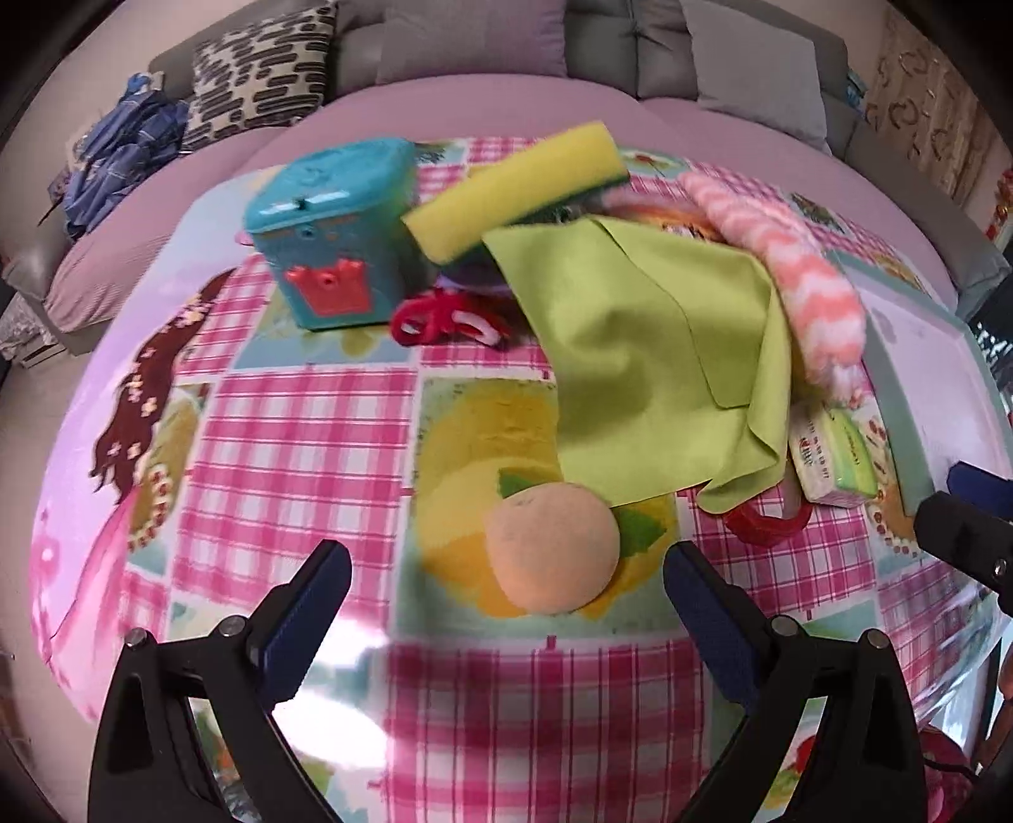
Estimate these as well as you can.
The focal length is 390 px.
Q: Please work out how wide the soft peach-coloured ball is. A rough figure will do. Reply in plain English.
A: Looks like 2 inches.
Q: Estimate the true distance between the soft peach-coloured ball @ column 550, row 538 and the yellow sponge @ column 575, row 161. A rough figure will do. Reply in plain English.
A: Just about 6 inches.
